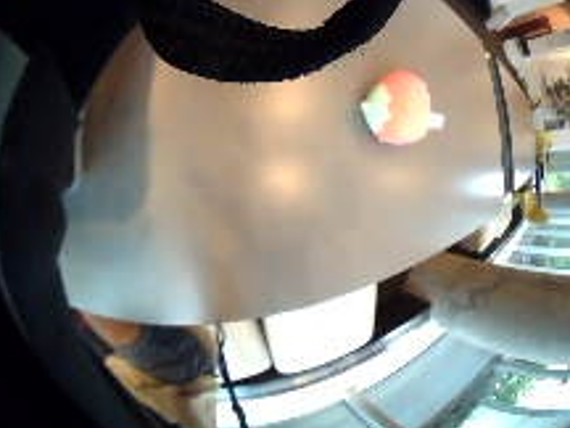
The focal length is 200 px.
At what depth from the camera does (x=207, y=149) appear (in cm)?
24.7

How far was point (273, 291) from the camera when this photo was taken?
1.024 feet

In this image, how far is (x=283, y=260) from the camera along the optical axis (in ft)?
1.007

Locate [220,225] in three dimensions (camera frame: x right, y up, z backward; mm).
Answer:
(-87, -17, -271)

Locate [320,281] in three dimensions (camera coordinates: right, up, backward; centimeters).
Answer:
(5.7, -11.6, -33.5)

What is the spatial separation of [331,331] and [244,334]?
0.342m

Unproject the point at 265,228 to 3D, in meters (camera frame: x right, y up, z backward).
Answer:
(-0.028, -0.021, -0.289)

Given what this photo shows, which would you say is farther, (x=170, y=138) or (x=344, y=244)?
(x=344, y=244)

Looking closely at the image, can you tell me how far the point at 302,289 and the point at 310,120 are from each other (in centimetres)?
27.0

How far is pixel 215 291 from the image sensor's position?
0.933 ft

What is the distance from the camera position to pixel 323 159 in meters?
0.295

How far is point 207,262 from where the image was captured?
0.899ft

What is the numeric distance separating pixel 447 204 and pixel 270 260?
475mm

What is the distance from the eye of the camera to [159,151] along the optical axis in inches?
9.06

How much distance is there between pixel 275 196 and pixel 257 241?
69mm

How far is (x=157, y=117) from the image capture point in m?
0.220

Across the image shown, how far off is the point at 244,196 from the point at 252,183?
2.1cm

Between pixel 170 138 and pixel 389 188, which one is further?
pixel 389 188

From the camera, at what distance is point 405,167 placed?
34.9 centimetres

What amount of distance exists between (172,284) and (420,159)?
514 millimetres
